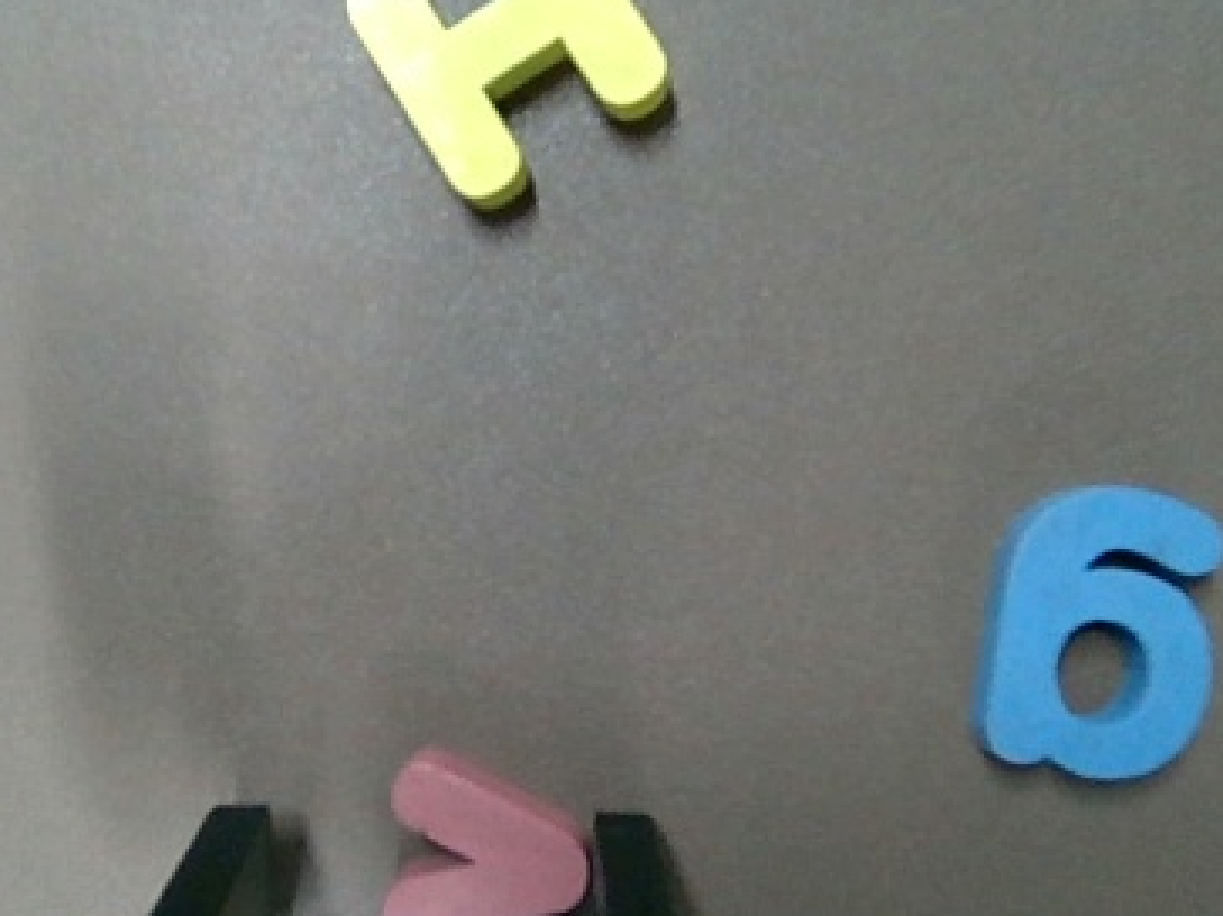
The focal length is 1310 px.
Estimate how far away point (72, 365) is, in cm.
17.0
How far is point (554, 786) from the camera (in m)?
0.160
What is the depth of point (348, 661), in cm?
16.3
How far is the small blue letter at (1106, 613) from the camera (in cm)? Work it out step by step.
Actual size ≈ 3.3 cm
Endpoints: (1079, 777), (1127, 488)
Size in the image = √((1127 − 1079)² + (777 − 488)²) = 293 px
Distance = focal length × actual size ÷ size in the image = 1310 × 3.3 ÷ 293 = 14.8 cm
